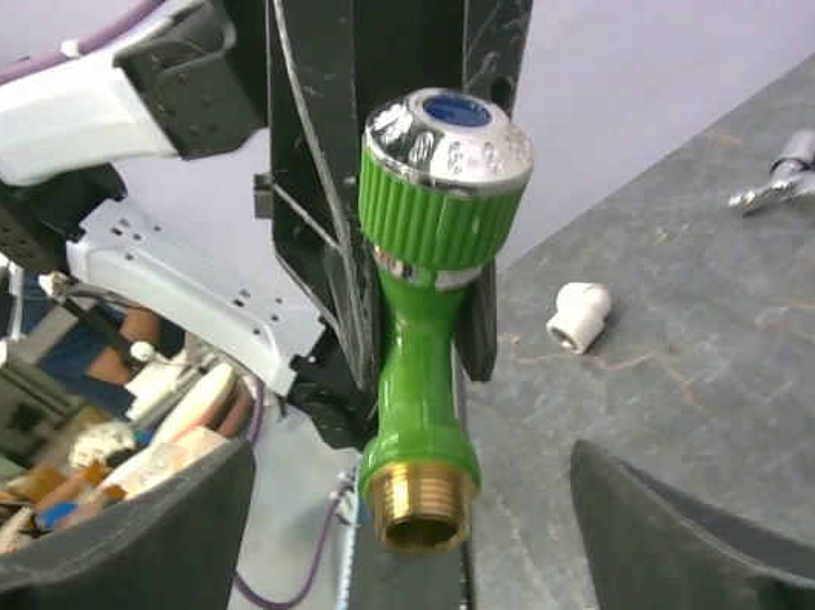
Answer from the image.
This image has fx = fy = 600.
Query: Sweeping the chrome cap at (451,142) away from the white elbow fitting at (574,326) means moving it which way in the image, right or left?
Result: left
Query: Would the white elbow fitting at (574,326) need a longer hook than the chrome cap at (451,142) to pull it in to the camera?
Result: yes
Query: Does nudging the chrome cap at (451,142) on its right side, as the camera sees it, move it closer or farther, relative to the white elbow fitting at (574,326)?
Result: farther
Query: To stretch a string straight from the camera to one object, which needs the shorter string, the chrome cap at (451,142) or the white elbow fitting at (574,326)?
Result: the chrome cap
